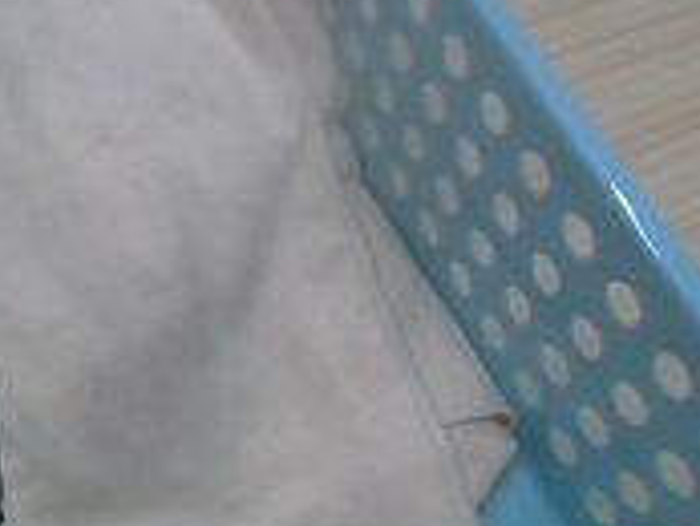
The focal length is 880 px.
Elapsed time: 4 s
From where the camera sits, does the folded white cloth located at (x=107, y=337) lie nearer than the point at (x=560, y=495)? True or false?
true
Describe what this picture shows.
A pale white cloth lies in a blue plastic basket with rows of holes in its side, with a light striped surface outside it.
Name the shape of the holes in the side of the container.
Round or oval
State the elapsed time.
4 s
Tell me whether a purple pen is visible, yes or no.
No
